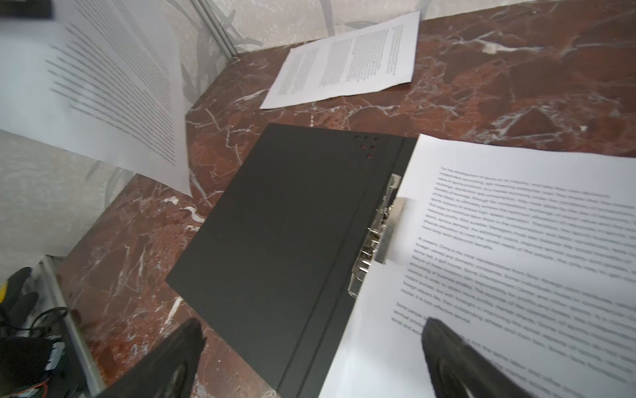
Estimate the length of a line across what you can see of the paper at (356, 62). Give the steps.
Real size ~ 29.8 cm
Edge pixels: (270, 88), (416, 45)
Size in pixels = sqrt((416 - 270)**2 + (88 - 45)**2) = 152 px
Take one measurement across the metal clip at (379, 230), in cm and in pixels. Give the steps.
Real size ~ 13.4 cm
Edge pixels: (354, 297), (400, 176)
Size in pixels = sqrt((400 - 354)**2 + (297 - 176)**2) = 129 px
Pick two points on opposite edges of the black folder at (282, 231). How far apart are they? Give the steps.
Real size ~ 30.7 cm
Edge pixels: (237, 352), (322, 128)
Size in pixels = sqrt((322 - 237)**2 + (352 - 128)**2) = 240 px
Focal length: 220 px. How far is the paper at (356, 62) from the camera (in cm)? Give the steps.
Depth = focal length * real size / size in pixels = 220 * 29.8 / 152 = 43.1 cm
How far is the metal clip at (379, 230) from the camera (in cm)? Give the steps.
Depth = focal length * real size / size in pixels = 220 * 13.4 / 129 = 22.9 cm
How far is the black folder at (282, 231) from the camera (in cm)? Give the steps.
Depth = focal length * real size / size in pixels = 220 * 30.7 / 240 = 28.1 cm
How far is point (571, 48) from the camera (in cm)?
27.0
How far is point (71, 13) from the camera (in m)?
0.19
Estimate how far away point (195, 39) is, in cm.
68.2
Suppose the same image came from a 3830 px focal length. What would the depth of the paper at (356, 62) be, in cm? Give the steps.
Depth = focal length * real size / size in pixels = 3830 * 29.8 / 152 = 750.9 cm
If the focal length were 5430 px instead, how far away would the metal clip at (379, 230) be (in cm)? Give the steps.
Depth = focal length * real size / size in pixels = 5430 * 13.4 / 129 = 564.0 cm
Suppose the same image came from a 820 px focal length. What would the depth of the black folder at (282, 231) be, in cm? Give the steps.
Depth = focal length * real size / size in pixels = 820 * 30.7 / 240 = 104.9 cm
